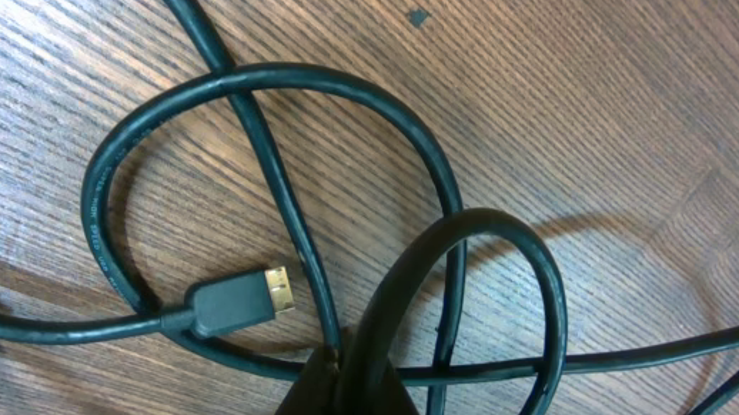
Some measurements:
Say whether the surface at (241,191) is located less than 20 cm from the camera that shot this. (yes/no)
yes
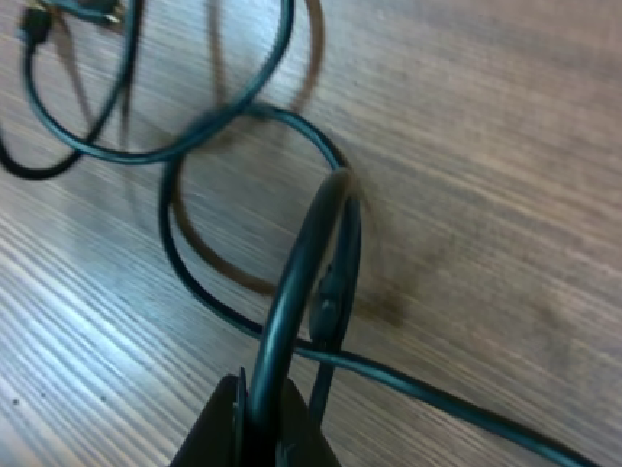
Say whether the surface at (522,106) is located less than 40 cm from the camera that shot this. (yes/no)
yes
